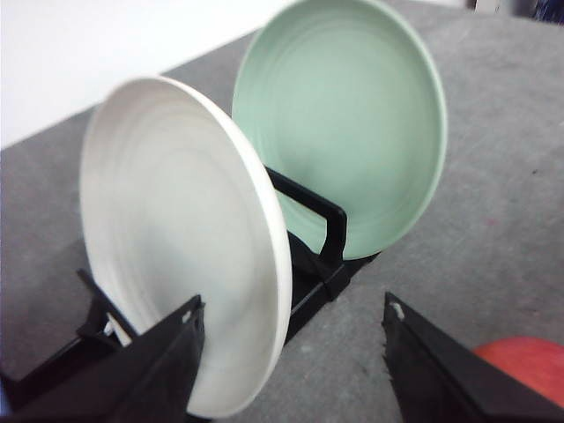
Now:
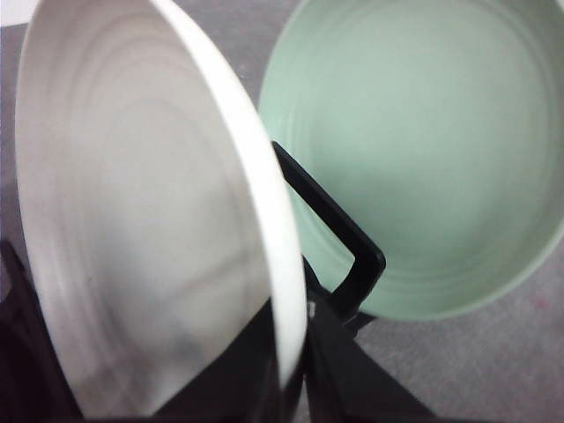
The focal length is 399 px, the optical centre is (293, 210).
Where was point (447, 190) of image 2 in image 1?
[378, 152]
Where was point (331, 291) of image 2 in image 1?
[319, 252]
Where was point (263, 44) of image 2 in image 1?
[229, 91]
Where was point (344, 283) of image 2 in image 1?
[325, 243]
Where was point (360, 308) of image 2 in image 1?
[344, 257]
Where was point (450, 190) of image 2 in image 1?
[380, 151]
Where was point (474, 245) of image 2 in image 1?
[405, 183]
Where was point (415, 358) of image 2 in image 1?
[399, 285]
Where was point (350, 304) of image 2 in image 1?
[334, 255]
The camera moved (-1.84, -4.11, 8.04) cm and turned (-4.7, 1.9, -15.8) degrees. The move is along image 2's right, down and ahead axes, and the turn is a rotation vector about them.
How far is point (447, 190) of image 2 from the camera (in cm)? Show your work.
Match in image 1: (378, 152)
Lens distortion: small
Corrected for the turn = (378, 152) rotated by (4.7, -1.9, 15.8) degrees = (383, 143)
Shift in x = 383 - 447 = -64 px
Pixels from centre = 383 - 293 = 90 px
Depth = (focal length · move right - pixels from centre · move ahead) / shift = (399 · (-1.84) - 90 · 8.04) / (-64) = (-734.16 - 723.6) / (-64) = -1457.76 / (-64) = 22.8 cm
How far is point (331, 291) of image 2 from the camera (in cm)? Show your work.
Match in image 1: (319, 252)
Lens distortion: small
Corrected for the turn = (319, 252) rotated by (4.7, -1.9, 15.8) degrees = (298, 223)
Shift in y = 223 - 291 = -68 px
Pixels from centre = 223 - 210 = 13 px
Depth = (focal length · move down - pixels from centre · move ahead) / shift = (399 · (-4.11) - 13 · 8.04) / (-68) = (-1639.89 - 104.52) / (-68) = -1744.41 / (-68) = 25.7 cm
